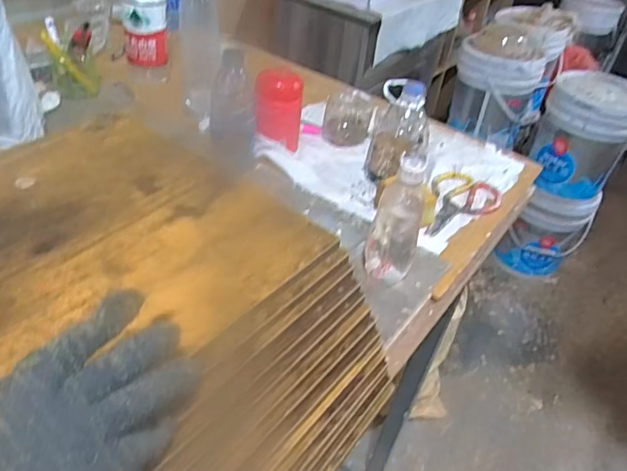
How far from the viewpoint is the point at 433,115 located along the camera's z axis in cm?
276.5

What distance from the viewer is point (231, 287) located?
0.404 m

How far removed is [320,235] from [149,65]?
764 millimetres

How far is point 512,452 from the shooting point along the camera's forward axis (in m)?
1.411

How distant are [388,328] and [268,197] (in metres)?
0.235

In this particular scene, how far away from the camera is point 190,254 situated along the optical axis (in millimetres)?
427

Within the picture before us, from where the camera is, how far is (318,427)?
17.64 inches

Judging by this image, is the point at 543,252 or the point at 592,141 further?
the point at 543,252

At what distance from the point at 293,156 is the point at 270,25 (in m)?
1.025

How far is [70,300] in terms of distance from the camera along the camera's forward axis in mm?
375

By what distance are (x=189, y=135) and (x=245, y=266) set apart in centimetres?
60.3

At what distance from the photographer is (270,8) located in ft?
5.578

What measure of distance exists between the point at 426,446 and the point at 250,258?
117.0cm

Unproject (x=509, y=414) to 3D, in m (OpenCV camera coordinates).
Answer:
(0.583, 0.530, 1.501)

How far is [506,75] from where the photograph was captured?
5.809 ft

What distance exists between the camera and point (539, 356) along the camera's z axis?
1.702 meters

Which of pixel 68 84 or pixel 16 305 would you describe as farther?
pixel 68 84

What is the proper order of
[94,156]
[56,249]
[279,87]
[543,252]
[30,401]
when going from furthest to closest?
1. [543,252]
2. [279,87]
3. [94,156]
4. [56,249]
5. [30,401]

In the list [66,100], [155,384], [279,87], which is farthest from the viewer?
[66,100]

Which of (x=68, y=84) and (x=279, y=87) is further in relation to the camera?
(x=68, y=84)

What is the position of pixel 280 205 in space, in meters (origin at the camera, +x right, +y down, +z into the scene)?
(-0.032, -0.029, 0.491)

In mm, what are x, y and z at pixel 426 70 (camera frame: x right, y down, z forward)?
(470, -686, 2107)

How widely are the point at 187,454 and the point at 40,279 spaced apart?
17.3 cm
